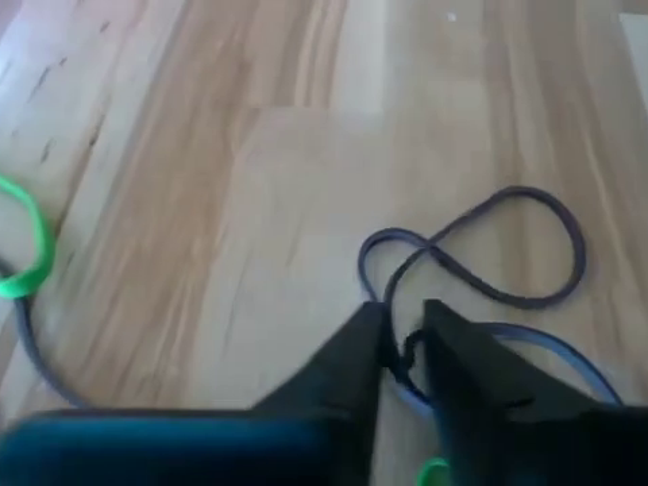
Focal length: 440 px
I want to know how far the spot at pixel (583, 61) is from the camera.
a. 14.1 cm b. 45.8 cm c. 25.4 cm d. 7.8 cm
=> a
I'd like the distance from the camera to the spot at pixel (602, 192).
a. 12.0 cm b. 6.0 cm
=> a
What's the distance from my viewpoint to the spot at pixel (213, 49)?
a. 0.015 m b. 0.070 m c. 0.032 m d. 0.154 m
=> d
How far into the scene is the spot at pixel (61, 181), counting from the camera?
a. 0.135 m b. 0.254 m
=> a
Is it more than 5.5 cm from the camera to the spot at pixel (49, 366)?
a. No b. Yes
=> b
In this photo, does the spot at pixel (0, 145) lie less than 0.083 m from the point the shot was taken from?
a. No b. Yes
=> a
